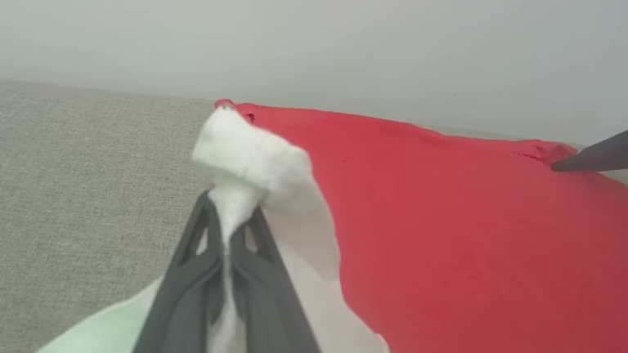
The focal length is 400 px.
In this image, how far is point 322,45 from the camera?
1.739 ft

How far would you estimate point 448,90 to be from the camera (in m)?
0.606

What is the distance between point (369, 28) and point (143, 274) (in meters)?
0.439

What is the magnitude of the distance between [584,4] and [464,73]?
0.162 metres

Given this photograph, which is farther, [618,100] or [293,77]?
[618,100]

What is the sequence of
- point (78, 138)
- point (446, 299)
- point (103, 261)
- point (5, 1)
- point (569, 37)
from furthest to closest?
point (569, 37)
point (5, 1)
point (78, 138)
point (446, 299)
point (103, 261)

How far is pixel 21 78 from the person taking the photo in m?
0.485

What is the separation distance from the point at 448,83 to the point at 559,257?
0.369 m

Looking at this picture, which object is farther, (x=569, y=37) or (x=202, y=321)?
(x=569, y=37)

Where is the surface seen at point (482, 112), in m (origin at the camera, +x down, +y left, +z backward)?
(-0.097, -0.245, -0.637)

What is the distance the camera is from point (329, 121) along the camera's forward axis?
380 mm

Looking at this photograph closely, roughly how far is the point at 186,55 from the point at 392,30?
268 mm

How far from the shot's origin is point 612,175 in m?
0.407

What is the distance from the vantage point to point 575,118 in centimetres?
67.2

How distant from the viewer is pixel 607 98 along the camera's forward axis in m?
0.658

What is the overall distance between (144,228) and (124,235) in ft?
0.038

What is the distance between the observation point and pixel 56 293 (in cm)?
17.4

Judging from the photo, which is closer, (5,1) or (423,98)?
(5,1)

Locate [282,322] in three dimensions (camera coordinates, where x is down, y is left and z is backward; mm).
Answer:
(24, 5, -66)

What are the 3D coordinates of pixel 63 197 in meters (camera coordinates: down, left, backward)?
(0.013, 0.151, -0.222)

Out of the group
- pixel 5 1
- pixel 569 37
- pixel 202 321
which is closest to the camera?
pixel 202 321

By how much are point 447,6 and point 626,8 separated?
24.3 centimetres

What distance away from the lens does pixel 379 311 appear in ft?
0.696
